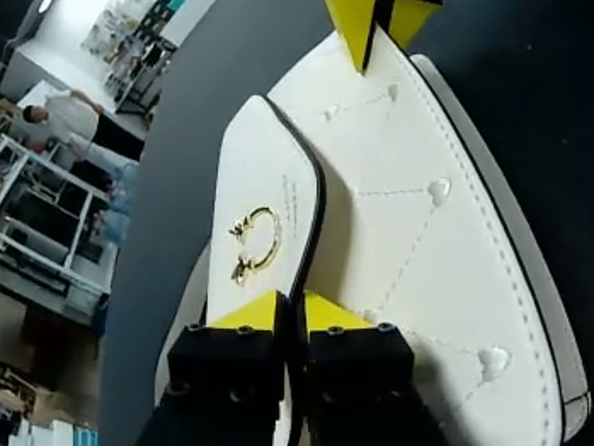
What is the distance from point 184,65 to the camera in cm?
92.1

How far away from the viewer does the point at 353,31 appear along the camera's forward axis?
0.427 feet

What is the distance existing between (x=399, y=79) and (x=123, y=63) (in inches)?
237.26

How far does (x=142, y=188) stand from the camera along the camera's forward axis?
600mm

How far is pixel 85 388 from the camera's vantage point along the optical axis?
117.80 inches

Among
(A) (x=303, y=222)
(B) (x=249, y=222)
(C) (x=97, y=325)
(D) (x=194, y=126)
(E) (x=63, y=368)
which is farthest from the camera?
(E) (x=63, y=368)

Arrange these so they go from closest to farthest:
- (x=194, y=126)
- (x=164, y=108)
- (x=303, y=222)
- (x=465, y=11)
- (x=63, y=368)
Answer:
1. (x=303, y=222)
2. (x=465, y=11)
3. (x=194, y=126)
4. (x=164, y=108)
5. (x=63, y=368)

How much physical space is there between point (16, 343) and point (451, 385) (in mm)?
5427

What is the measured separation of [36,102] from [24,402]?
414.7 cm

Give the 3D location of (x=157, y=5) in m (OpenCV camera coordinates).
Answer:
(-2.078, -3.133, 4.313)

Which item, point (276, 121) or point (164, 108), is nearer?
point (276, 121)

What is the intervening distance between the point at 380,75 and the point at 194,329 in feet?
0.38

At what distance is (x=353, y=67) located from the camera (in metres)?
0.15

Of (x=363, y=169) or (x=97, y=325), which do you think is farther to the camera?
(x=97, y=325)

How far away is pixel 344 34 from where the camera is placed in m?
0.13

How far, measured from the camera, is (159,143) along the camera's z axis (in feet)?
2.14

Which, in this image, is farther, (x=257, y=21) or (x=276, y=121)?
(x=257, y=21)

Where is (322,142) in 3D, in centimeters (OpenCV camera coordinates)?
(1.1, -3.5, 15.5)

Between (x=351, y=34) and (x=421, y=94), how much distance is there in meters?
0.04

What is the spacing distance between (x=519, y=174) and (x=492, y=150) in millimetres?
19

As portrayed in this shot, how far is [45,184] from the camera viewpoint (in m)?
3.39

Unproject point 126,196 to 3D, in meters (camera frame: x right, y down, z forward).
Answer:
(-1.702, -0.224, 3.326)

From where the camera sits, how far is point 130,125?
16.434 feet
